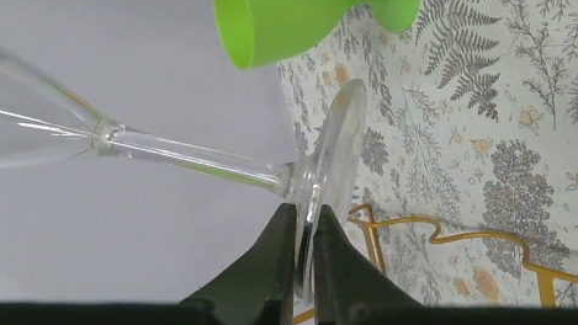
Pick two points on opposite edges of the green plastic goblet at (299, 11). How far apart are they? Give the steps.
Actual size ≈ 18.5 cm
Endpoints: (215, 20), (419, 0)
Size in pixels = √((419 - 215)² + (20 - 0)²) = 205 px
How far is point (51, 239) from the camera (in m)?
0.620
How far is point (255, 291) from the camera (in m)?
0.080
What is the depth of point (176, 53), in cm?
68.7
